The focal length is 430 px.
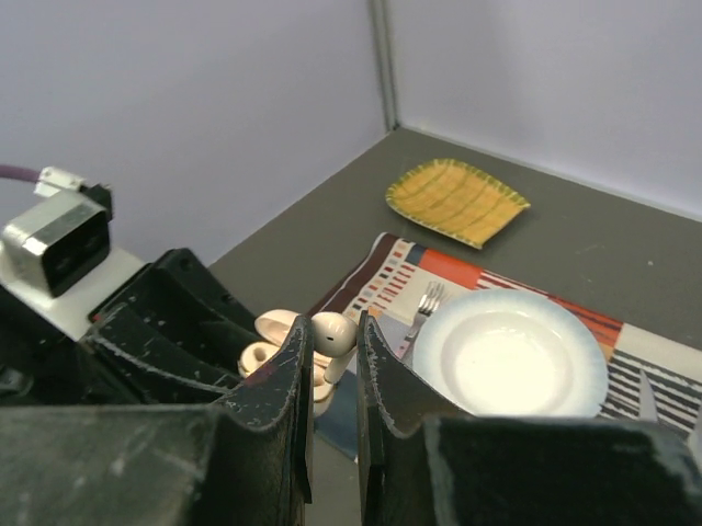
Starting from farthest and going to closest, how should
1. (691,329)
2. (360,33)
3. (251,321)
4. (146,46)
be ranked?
(360,33)
(146,46)
(691,329)
(251,321)

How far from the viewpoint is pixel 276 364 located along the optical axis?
3.89 inches

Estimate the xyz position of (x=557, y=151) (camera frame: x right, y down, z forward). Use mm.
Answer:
(366, -203, 754)

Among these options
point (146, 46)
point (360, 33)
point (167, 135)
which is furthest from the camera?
point (360, 33)

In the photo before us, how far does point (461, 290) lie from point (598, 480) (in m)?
0.59

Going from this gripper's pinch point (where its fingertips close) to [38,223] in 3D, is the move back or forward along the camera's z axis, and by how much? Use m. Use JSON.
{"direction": "forward", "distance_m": 0.049}

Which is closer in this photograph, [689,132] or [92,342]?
[92,342]

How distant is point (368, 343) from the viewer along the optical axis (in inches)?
4.50

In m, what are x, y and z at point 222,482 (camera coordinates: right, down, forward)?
(-0.012, 0.020, 0.040)

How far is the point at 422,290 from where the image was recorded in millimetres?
624

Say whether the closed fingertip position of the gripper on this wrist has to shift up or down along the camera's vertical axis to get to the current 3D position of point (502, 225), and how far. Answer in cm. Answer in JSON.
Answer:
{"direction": "up", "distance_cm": 8.4}

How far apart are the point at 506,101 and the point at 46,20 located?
2.264 feet

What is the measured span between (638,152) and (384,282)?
444 mm

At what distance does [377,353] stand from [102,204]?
0.19 meters

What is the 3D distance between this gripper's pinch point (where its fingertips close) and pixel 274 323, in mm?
93

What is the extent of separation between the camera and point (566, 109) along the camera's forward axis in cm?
69.8

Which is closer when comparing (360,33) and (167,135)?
(167,135)

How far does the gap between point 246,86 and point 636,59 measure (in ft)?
1.91

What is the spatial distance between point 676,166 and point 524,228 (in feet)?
0.76

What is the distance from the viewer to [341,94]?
0.86 meters

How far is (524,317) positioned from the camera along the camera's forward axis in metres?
0.53

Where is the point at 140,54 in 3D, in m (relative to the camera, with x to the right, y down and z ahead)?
(-0.287, -0.291, 0.582)

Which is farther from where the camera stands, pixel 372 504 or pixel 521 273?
pixel 521 273

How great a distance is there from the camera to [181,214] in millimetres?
724

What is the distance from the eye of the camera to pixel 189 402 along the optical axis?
239 mm

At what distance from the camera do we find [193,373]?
0.22m

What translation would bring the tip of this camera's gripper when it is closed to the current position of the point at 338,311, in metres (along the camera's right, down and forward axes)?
(-0.014, 0.046, 0.480)
